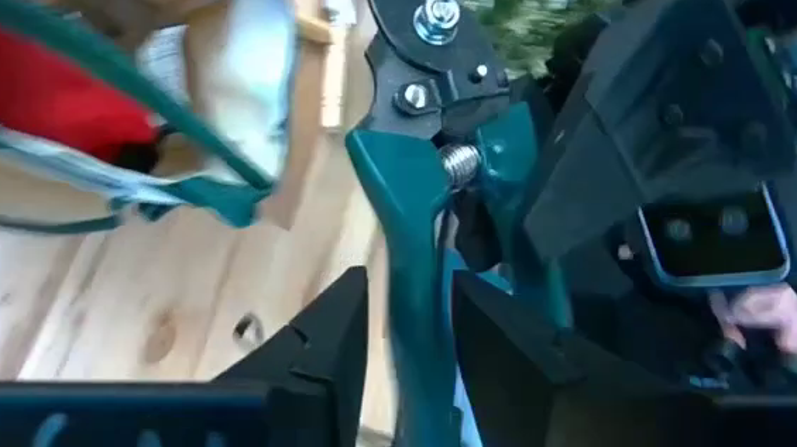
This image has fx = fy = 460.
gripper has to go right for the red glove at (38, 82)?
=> No.
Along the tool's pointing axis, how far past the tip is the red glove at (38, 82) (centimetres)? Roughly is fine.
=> 9 centimetres.
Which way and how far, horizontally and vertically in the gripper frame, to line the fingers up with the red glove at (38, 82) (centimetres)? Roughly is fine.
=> 14 centimetres left; 4 centimetres up.
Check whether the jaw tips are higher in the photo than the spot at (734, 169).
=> No.
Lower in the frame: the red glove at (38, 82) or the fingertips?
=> The fingertips.
